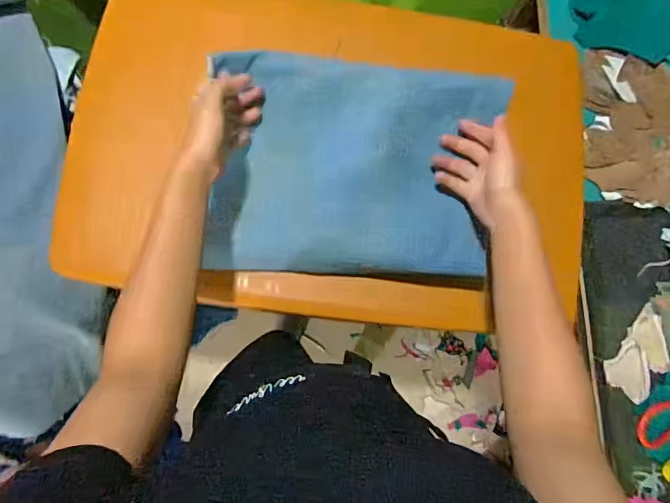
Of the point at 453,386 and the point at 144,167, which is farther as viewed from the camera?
the point at 453,386

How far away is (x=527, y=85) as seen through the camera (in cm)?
72.3

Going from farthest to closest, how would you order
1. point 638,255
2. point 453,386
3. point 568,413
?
point 453,386
point 638,255
point 568,413

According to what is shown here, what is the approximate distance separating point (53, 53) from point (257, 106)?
51.1 cm

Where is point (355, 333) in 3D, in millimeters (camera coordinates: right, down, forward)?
(61, 246, 1349)

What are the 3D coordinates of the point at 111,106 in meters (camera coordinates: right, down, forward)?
(-0.330, -0.213, 0.645)

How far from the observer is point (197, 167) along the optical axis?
44.4 cm

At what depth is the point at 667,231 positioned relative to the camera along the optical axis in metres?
0.79

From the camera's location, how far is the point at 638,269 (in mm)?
764

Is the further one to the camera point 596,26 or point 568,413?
point 596,26

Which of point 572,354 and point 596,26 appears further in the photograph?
point 596,26

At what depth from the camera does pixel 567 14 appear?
34.69 inches

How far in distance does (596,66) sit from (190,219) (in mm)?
750

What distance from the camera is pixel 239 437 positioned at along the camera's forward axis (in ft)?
1.76

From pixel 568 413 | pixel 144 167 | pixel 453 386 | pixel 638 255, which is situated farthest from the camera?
pixel 453 386

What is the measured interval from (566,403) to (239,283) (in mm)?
405

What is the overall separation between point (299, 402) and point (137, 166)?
42.1 centimetres

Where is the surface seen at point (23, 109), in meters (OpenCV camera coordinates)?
(-0.510, -0.232, 0.711)

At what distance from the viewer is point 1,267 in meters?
0.70

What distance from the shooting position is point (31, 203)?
69.8cm

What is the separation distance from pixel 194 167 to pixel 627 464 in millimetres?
789

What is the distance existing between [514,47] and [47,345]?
959 millimetres

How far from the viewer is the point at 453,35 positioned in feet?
2.46
